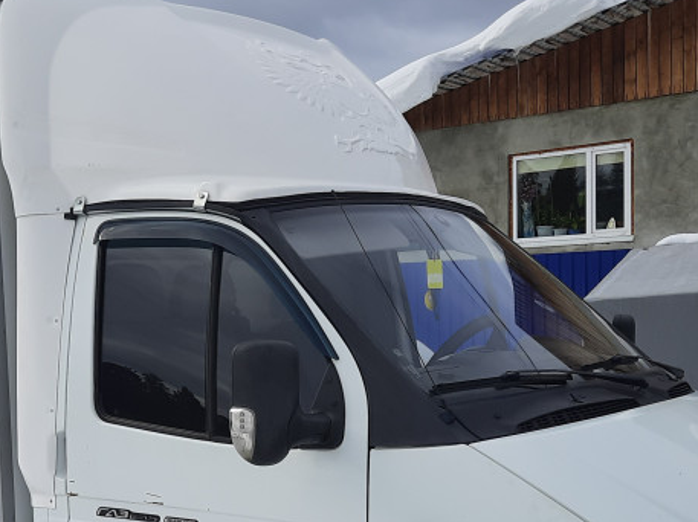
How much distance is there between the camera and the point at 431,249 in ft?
13.2

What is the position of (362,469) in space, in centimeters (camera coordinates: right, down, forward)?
(4, 60, 327)

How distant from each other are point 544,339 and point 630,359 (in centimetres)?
41

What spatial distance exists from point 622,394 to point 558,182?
13.4 meters

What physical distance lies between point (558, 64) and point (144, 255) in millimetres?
13544

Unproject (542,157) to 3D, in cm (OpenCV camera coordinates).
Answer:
(273, -144, 1685)

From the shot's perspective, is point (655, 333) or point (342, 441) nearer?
point (342, 441)

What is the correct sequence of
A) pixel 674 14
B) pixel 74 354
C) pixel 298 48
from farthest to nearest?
pixel 674 14 > pixel 298 48 > pixel 74 354

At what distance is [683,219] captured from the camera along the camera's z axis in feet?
51.2

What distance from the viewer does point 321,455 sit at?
3335 mm

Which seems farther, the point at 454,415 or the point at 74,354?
the point at 74,354

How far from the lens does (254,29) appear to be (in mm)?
4853

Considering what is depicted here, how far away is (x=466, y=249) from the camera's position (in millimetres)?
4153

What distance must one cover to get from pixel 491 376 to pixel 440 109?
47.2ft

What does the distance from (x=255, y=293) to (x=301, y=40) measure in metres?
1.84

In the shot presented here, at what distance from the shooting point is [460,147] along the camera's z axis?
688 inches

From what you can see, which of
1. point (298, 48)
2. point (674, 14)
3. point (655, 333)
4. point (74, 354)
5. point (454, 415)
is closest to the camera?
point (454, 415)

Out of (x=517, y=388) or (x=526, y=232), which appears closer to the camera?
(x=517, y=388)

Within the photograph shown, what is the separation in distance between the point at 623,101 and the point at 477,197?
2.47 metres

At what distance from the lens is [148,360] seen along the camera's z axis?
376 centimetres

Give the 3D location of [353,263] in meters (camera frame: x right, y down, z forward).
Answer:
(0.01, 0.01, 3.64)

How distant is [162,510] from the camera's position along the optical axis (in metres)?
3.64

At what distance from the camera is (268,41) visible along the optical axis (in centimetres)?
480
